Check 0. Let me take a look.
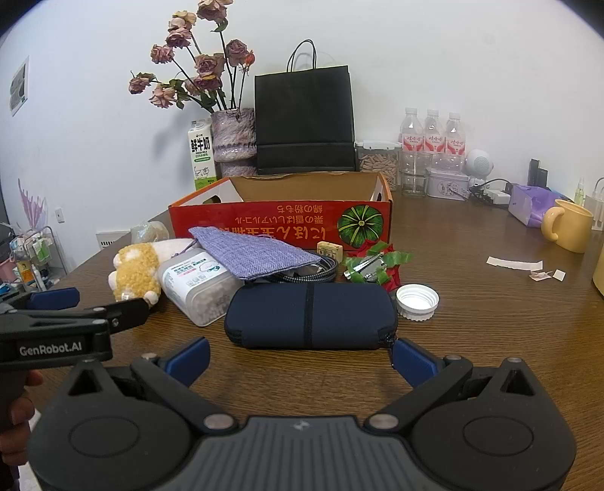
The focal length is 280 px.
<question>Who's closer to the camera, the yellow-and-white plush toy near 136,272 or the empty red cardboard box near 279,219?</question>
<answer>yellow-and-white plush toy</answer>
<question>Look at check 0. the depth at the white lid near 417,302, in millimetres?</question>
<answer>243</answer>
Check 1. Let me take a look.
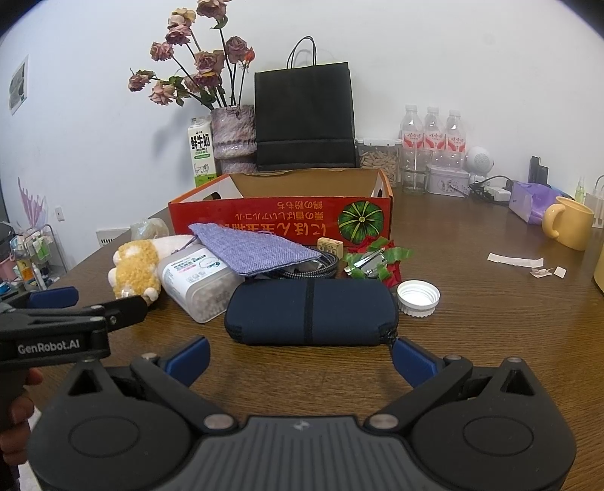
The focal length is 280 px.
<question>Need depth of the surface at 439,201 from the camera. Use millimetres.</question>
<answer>559</answer>
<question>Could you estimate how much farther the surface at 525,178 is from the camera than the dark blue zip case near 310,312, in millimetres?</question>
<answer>410</answer>
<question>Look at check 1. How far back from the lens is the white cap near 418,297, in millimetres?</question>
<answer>242</answer>
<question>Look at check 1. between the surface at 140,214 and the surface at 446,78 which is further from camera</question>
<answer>surface at 140,214</answer>
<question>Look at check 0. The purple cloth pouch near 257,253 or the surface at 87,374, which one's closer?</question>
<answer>surface at 87,374</answer>
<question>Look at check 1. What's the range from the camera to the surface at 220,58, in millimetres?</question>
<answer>516</answer>
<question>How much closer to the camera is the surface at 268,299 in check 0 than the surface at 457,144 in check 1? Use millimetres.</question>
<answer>375</answer>
